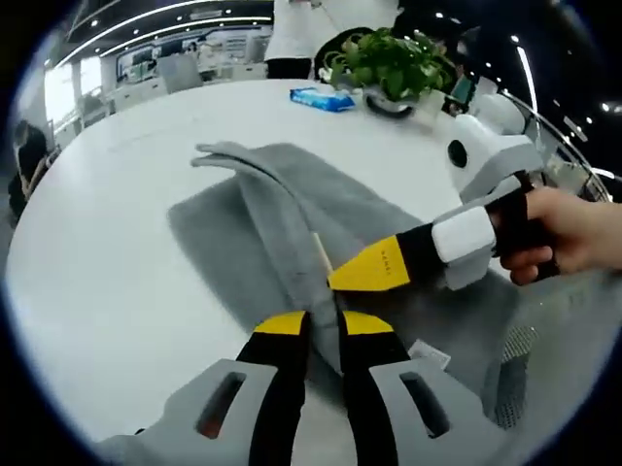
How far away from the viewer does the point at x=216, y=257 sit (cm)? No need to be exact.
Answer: 15cm.
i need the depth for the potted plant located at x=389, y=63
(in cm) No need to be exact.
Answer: 40cm.
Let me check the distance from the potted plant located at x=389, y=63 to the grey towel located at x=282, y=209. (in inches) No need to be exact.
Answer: 21in.
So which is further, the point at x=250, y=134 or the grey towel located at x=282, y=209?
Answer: The point at x=250, y=134.
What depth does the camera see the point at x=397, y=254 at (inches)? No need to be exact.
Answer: 4in.
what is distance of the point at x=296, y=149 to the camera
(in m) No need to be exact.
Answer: 0.26m.
